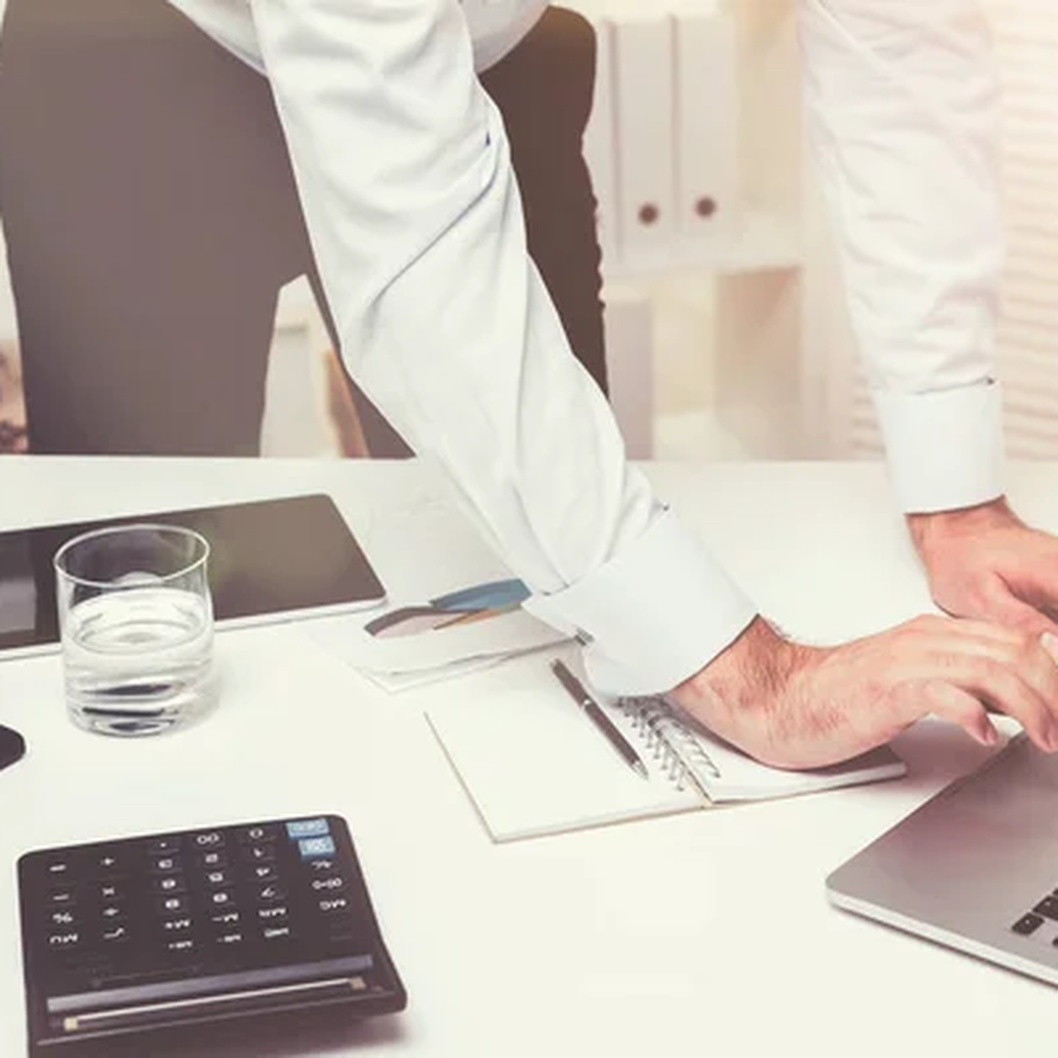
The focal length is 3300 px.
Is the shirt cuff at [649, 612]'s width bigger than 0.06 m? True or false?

True

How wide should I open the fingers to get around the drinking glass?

0.08 m

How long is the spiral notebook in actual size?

0.24 m

